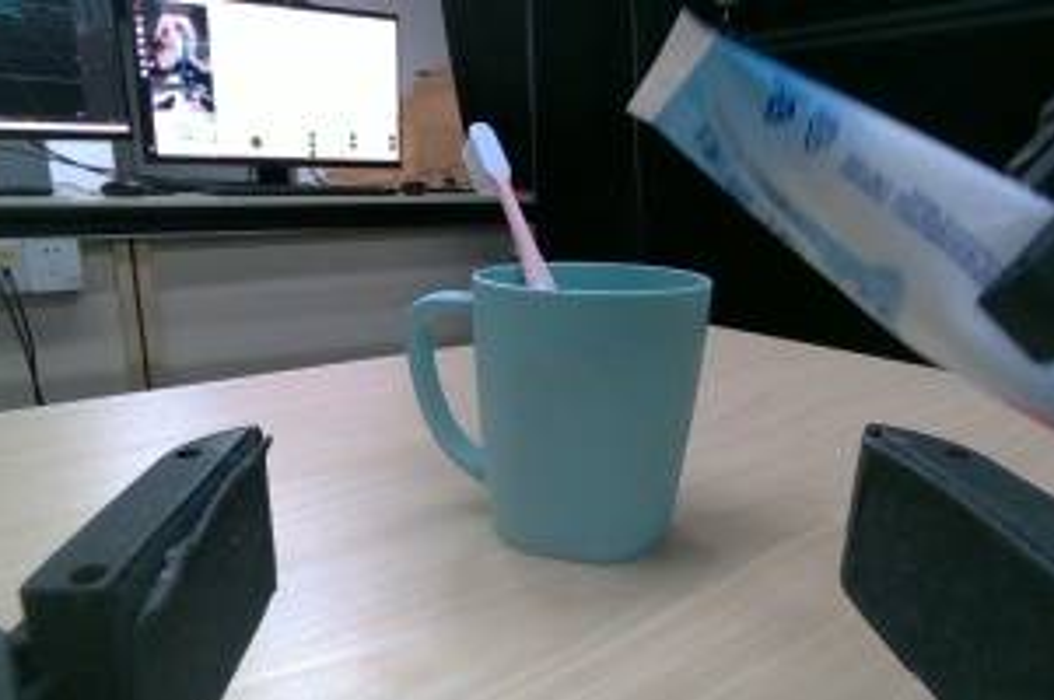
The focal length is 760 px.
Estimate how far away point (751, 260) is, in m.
1.467
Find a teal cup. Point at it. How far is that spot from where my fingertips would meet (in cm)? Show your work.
Where the fingertips would meet: at (548, 470), depth ~ 11.4 cm
Teal cup: at (590, 344), depth ~ 24.7 cm
Ahead = object depth - fingertip depth = 24.7 - 11.4 = 13.3 cm
Right of the fingertips ~ 2.5 cm
Down from the fingertips ~ -3.2 cm
Straight-line distance = sqrt(ahead**2 + right**2 + down**2) = sqrt(13.3**2 + 2.5**2 + (-3.2)**2) = 13.9 cm
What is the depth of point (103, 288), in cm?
133.2
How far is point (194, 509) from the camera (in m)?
0.081
